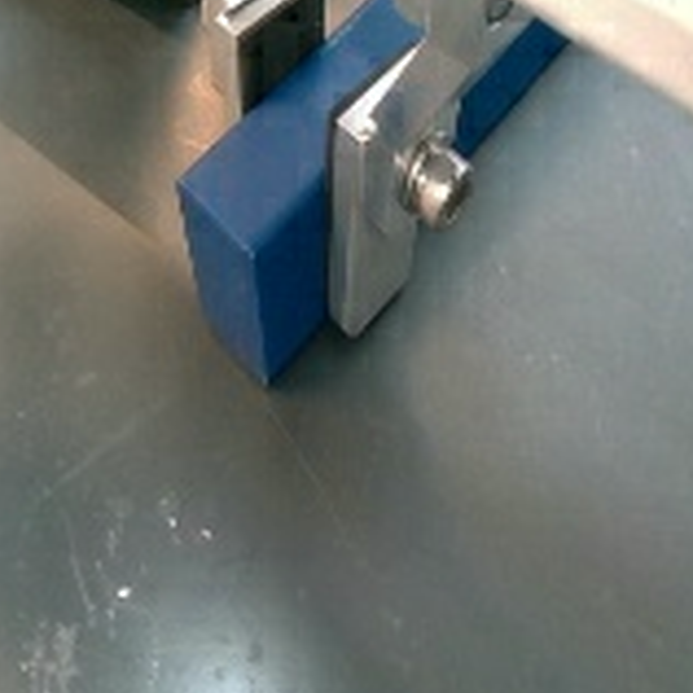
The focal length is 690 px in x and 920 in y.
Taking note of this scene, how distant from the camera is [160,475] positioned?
133 millimetres

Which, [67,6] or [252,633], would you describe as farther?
[67,6]

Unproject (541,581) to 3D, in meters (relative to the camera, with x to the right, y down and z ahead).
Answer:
(0.035, 0.032, 0.127)

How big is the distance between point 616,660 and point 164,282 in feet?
0.349

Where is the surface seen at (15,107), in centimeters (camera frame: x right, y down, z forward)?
(-8.8, -4.8, 17.5)

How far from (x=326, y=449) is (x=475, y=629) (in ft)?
0.123

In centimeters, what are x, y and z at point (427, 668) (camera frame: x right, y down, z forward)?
(1.4, 4.2, 12.0)

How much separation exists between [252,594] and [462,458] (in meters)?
0.045

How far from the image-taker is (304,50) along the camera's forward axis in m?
0.140

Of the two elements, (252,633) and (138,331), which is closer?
(252,633)

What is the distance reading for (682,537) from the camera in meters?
0.131

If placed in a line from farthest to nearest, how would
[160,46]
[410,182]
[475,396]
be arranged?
[160,46] > [475,396] > [410,182]

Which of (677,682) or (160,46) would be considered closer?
(677,682)

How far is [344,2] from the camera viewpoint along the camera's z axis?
19.4 cm

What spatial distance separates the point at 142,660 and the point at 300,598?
0.029m

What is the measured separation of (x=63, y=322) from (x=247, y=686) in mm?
73

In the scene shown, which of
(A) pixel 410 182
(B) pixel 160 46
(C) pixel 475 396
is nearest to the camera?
(A) pixel 410 182

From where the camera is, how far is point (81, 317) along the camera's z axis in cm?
14.8

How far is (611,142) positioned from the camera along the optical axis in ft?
0.568

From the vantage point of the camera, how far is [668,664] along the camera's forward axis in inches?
4.77

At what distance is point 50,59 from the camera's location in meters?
0.182

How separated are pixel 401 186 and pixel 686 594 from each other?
75mm

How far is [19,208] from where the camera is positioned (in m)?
0.161
